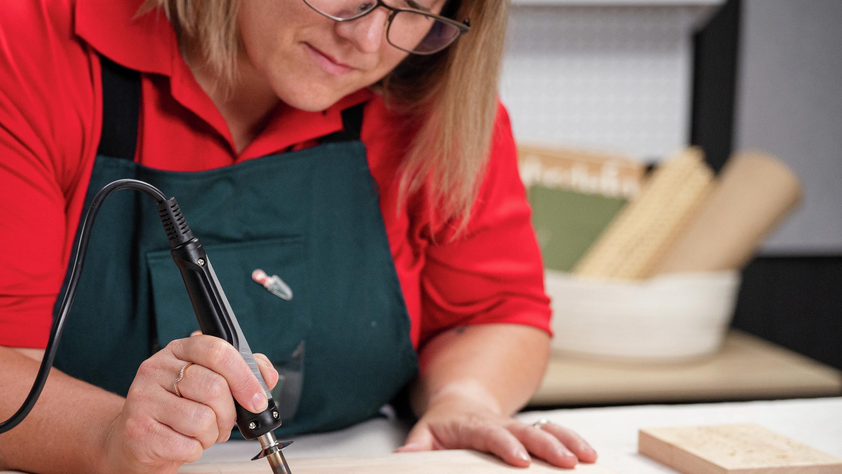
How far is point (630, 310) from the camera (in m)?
3.092
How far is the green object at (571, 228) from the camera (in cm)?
341.5
